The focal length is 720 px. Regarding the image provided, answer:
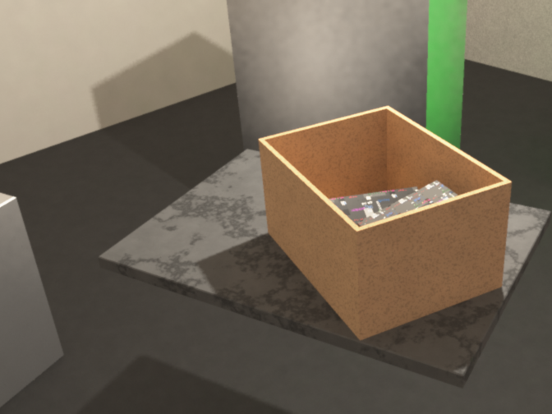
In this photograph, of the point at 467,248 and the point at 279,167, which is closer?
the point at 467,248

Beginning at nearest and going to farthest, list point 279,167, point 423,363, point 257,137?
1. point 423,363
2. point 279,167
3. point 257,137

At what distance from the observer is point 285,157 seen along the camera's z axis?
147.2cm

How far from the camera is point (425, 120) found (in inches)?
90.59

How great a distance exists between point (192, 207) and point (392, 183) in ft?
1.505

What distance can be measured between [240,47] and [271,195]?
123.9cm

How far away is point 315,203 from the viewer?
4.078 ft

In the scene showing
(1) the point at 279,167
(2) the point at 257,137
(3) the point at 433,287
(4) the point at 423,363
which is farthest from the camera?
(2) the point at 257,137

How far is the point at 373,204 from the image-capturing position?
4.466ft

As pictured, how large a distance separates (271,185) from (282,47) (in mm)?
1144

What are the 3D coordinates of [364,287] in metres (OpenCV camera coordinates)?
(0.144, 0.132, 1.174)

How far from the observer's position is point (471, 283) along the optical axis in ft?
4.195

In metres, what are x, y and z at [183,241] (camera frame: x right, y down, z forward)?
(-0.196, 0.074, 1.544)

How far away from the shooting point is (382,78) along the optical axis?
2.315 meters

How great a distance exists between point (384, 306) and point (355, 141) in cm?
43.8

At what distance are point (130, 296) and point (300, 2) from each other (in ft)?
3.947

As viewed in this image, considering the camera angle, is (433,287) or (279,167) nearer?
(433,287)

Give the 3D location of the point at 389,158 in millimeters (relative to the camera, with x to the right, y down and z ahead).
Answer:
(248, -107, 1568)

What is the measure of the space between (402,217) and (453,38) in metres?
1.397

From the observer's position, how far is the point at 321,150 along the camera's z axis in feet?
4.925

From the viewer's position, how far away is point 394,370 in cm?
220.0

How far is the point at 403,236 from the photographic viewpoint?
116.1cm
